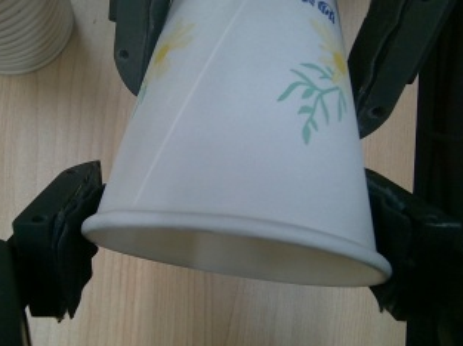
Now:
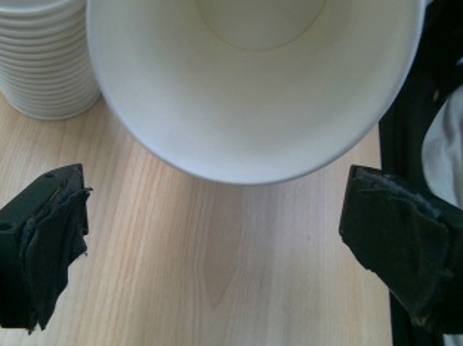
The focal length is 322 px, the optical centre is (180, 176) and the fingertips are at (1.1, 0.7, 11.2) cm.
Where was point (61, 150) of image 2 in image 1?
[38, 109]
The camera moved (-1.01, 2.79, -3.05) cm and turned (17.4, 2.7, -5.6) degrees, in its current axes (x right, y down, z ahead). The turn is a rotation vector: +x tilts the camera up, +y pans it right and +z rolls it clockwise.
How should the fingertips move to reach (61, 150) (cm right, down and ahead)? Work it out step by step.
Match in image 1: (38, 109)
Lens distortion: small
Corrected for the turn = (38, 109) rotated by (-17.4, -2.7, 5.6) degrees = (25, 193)
Shift in y = 193 - 150 = 43 px
Pixels from centre = 193 - 176 = 17 px
Depth = (focal length × move down - pixels from centre × move ahead) / shift = (322 × 2.79 - 17 × (-3.05)) / 43 = (898.38 - (-51.85)) / 43 = 950.23 / 43 = 22.1 cm
Right of the camera = (x - centre x) × depth / focal length = (61 - 180) × 22.1 / 322 = -8.2 cm
Down from the camera = (y - centre y) × depth / focal length = (150 - 176) × 22.1 / 322 = -1.8 cm
From the fingertips = (right, down, depth) - fingertips = (-8.2, -1.8, 22.1) - (1.1, 0.7, 11.2) = (-9.3, -2.5, 10.9) cm
Is that point where the fingertips would close? no
